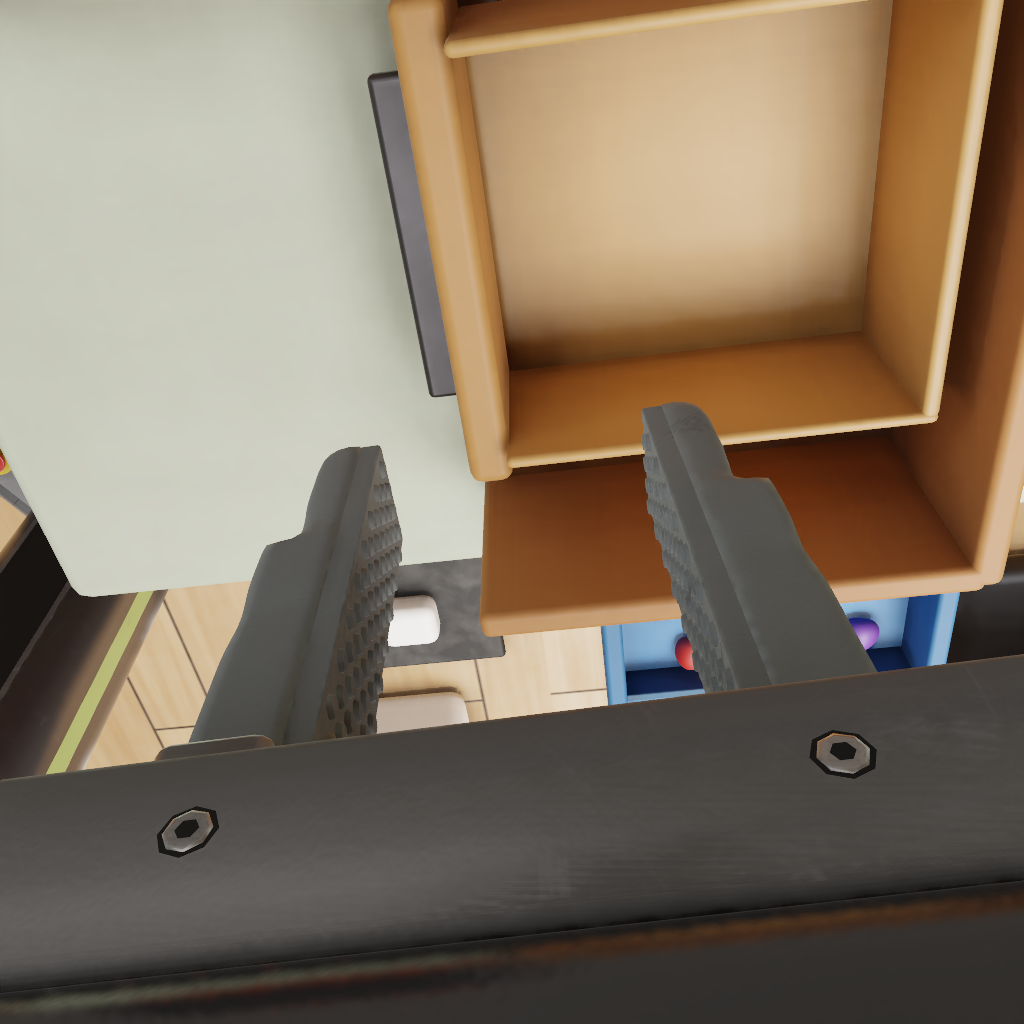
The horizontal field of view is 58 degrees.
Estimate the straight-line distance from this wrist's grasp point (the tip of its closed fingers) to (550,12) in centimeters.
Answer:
14.0

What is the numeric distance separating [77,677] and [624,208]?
0.693 meters

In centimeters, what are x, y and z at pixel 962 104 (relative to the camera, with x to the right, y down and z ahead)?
(11.1, -10.1, 22.9)

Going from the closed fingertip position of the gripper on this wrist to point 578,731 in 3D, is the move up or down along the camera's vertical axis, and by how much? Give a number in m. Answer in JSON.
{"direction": "down", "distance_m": 0.024}

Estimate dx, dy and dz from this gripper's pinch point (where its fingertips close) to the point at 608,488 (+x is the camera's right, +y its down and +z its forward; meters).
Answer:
(0.035, -0.002, 0.183)

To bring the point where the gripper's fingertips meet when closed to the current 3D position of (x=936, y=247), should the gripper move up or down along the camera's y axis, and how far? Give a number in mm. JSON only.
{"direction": "up", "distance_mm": 66}

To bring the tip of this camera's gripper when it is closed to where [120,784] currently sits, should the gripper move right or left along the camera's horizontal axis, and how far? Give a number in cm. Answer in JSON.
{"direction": "left", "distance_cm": 3.4}

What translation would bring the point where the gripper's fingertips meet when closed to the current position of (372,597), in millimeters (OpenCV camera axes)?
(-21, 19, -30)

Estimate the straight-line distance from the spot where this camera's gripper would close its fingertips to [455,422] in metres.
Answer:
0.195

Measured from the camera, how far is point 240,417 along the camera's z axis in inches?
13.95

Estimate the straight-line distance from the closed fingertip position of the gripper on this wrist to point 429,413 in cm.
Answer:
19.5

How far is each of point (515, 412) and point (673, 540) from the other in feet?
0.594

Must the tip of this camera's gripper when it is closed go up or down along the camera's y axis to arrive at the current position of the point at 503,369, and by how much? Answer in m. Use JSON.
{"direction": "up", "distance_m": 0.040}

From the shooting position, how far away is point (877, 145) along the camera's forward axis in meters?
0.288

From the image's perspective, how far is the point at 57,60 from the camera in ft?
0.928

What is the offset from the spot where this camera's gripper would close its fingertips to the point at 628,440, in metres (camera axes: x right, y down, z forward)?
(0.035, -0.015, 0.120)

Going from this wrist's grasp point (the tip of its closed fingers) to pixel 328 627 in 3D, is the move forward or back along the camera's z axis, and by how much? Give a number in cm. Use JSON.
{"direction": "back", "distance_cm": 4.9}

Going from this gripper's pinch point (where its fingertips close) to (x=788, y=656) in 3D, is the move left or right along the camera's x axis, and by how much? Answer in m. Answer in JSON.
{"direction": "right", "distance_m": 0.028}

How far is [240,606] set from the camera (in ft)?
5.351

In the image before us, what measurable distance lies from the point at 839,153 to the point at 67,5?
23.8cm
